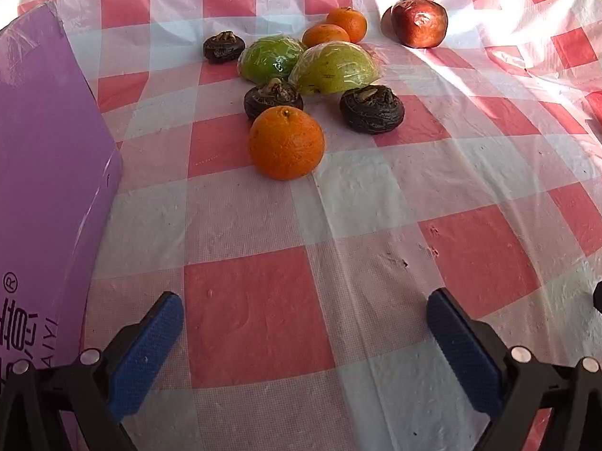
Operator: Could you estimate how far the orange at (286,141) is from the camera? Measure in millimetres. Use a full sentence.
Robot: The camera is separated from the orange at (286,141) by 131 mm.
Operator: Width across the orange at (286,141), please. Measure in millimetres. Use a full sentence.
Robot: The estimated width of the orange at (286,141) is 37 mm.
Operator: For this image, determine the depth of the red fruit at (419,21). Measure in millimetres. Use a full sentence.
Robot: Measured from the camera, the red fruit at (419,21) is 238 mm away.
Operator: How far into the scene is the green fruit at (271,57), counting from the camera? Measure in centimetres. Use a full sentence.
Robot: From the lens, the green fruit at (271,57) is about 20.0 cm away.
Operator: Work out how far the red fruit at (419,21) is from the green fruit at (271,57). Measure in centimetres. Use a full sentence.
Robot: The direct distance between the red fruit at (419,21) and the green fruit at (271,57) works out to 16.7 cm.
